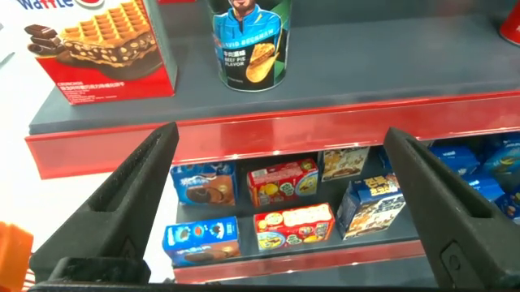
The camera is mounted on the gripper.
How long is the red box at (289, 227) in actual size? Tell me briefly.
14.0 cm or so.
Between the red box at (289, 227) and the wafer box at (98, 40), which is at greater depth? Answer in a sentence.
The more distant is the red box.
